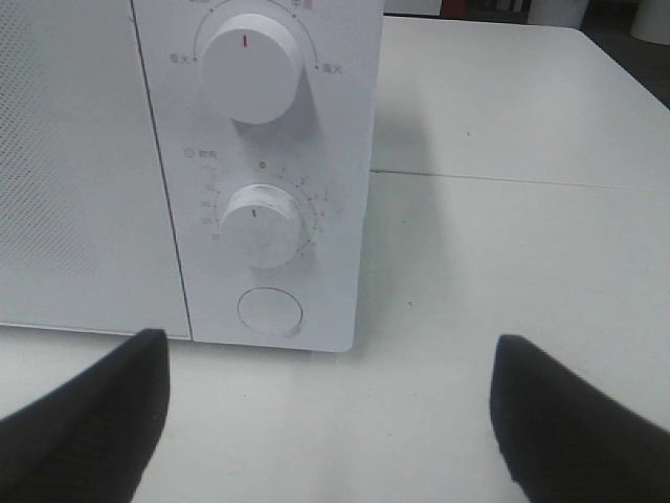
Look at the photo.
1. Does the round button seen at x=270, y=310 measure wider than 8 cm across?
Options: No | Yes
No
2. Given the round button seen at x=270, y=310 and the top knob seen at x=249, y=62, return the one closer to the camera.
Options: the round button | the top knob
the top knob
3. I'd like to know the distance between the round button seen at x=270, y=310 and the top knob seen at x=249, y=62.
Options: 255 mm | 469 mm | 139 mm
139 mm
